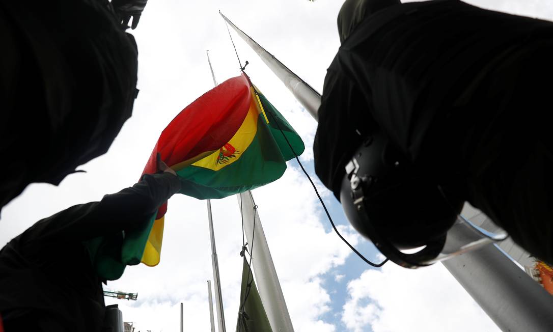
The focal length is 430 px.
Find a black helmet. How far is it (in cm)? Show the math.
Position in the image: (395, 203)
Opposite edges: (355, 151), (437, 255)
Size in pixels = √((437 − 355)² + (255 − 151)²) = 132 px
Real size ≈ 27.0 cm
Depth = focal length × real size ÷ size in pixels = 430 × 27.0 ÷ 132 = 88.0 cm
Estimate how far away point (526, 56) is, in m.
0.676
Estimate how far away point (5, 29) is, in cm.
66.3
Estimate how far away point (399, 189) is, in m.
0.858
